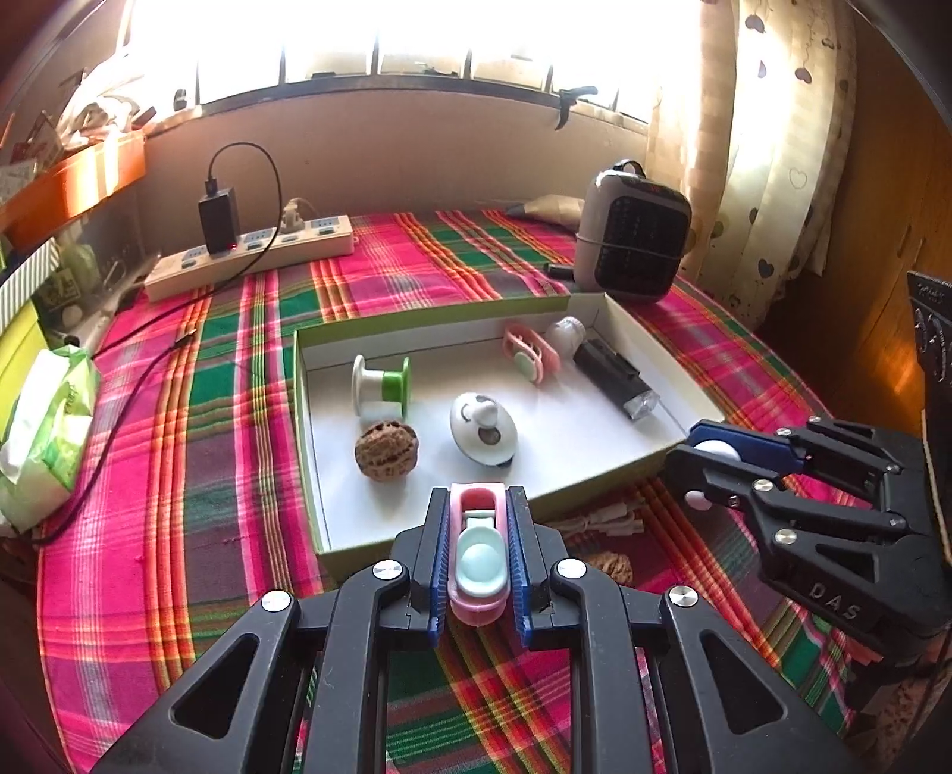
**Question:** How wide is the wrinkled walnut at (385, 452) where the fingers would close on it (inches)? Just the number.
**Answer:** 1.3

**Question:** Need to know the nearer one: the box at (580, 450) or the wrinkled walnut at (385, 452).
**Answer:** wrinkled walnut

**Question:** Estimate the distance that separates the box at (580, 450) and the pink clip at (477, 589). Give it in inches. Just the number.
**Answer:** 5.3

**Question:** Give me the range from the camera to the pink clip at (477, 589). Give it in inches. Just the number.
**Answer:** 3.6

